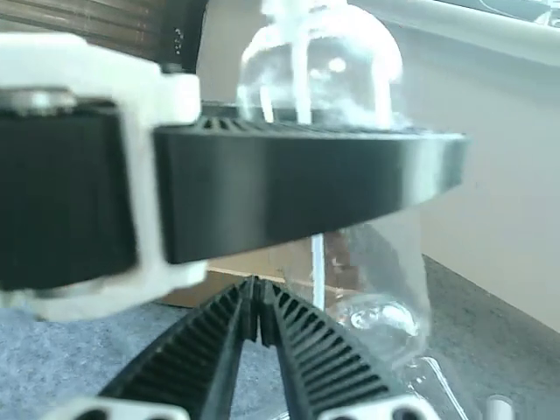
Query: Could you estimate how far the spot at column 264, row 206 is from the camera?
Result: Maybe 2.6 inches.
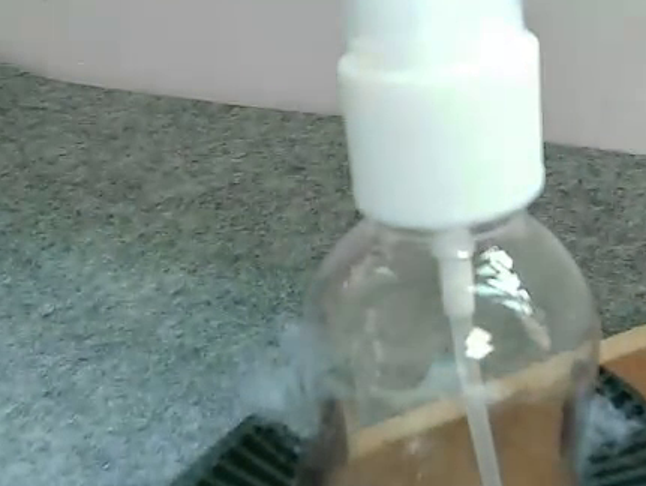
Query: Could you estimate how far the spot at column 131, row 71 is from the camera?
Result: Maybe 13.4 inches.
